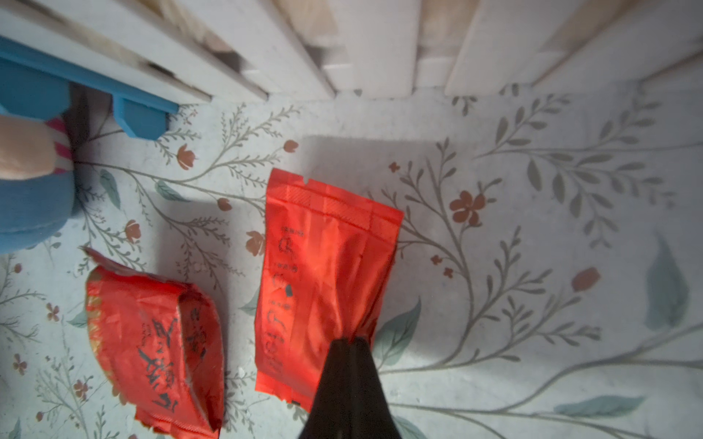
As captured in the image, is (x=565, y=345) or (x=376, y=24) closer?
(x=376, y=24)

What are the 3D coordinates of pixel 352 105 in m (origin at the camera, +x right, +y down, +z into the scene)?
(0.002, -0.044, 0.104)

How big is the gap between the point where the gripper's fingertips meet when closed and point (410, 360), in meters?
0.030

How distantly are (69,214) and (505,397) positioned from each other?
9.07 inches

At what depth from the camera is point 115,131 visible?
13.5 centimetres

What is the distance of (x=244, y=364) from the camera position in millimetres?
127

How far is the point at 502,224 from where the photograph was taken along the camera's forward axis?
0.095 meters

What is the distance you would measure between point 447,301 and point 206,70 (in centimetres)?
12.1

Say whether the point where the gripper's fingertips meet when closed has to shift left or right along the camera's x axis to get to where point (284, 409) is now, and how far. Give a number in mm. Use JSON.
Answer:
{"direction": "left", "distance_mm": 33}

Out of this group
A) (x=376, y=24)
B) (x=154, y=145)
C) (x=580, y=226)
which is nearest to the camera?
(x=376, y=24)

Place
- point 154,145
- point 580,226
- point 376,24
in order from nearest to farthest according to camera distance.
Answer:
point 376,24, point 580,226, point 154,145

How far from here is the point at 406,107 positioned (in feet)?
0.327

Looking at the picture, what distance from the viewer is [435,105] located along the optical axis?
9.7 cm

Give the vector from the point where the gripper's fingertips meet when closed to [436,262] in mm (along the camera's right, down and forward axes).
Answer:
(36, -32, 7)

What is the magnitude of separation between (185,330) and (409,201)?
0.347ft

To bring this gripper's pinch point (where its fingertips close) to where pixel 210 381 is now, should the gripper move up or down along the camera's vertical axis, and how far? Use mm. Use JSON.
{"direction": "down", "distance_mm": 25}

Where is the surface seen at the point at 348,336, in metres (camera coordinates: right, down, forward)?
(0.000, 0.042, 0.091)

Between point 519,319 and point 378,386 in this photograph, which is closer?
point 378,386

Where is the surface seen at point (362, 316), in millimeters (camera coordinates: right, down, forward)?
(5, 36, 93)

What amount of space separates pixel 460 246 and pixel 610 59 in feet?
0.215

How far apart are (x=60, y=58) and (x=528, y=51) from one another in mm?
142

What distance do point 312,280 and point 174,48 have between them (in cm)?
8.1

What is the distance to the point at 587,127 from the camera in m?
0.087

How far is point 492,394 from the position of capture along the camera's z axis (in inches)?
3.96

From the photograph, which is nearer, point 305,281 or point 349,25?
point 349,25

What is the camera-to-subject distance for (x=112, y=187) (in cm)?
13.9

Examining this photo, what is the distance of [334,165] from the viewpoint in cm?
10.8
